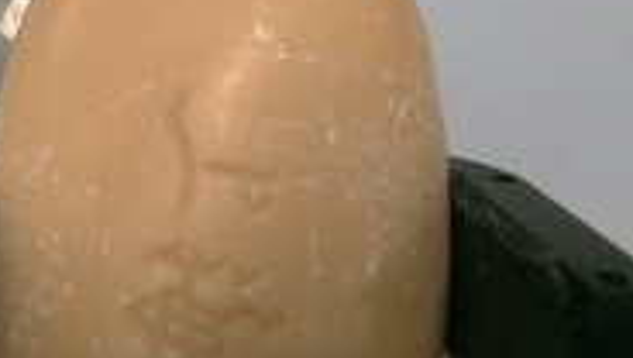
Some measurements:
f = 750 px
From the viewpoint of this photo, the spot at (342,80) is 8.9 centimeters away.
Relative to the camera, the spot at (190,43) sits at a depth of 8.5 centimeters.
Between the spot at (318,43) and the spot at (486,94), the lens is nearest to the spot at (318,43).
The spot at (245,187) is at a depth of 8.0 centimeters.
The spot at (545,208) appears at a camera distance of 9.8 centimeters.
